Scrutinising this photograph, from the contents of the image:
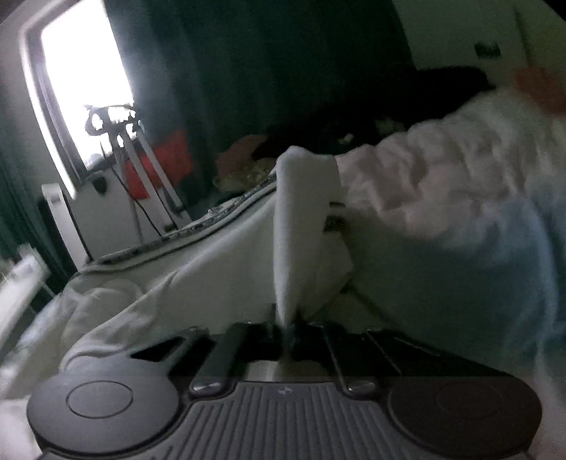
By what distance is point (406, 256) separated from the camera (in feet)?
0.700

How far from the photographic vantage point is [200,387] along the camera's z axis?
0.059 metres

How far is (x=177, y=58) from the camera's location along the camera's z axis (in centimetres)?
97.4

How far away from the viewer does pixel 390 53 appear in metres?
1.188

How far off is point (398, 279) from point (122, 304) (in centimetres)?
28.9

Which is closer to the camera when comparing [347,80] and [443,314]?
[443,314]

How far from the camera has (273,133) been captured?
116.0cm

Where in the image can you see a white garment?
[304,226]

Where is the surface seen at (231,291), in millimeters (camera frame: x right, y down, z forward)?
(-38, 30, 171)

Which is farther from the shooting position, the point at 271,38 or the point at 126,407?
the point at 271,38

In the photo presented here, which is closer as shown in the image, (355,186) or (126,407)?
(126,407)

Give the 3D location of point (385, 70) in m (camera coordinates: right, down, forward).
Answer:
(0.571, -1.033, 1.229)

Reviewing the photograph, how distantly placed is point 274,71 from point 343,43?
441mm

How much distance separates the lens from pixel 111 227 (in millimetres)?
1317

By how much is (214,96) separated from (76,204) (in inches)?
41.59

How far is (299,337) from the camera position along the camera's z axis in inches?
3.58

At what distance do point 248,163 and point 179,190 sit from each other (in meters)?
0.376

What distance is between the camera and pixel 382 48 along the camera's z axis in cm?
116.6

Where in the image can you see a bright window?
(81,88)
